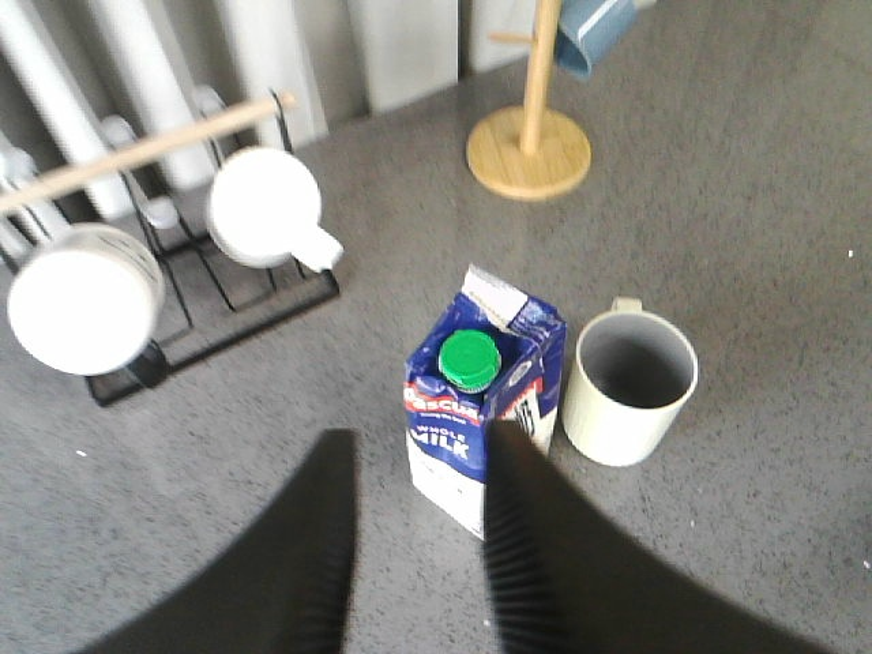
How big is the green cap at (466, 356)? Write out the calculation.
Real size ~ 3.3 cm
Endpoints: (448, 337), (491, 381)
Size in the image = sqrt((491 - 448)**2 + (381 - 337)**2) = 62 px
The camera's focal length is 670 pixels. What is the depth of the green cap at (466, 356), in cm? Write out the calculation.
Distance = focal length * real size / size in the image = 670 * 3.3 / 62 = 35.7 cm
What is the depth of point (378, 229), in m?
0.68
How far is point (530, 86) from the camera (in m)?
0.68
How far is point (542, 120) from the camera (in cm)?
74.7
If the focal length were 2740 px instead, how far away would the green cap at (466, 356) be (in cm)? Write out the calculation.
Distance = focal length * real size / size in the image = 2740 * 3.3 / 62 = 145.8 cm
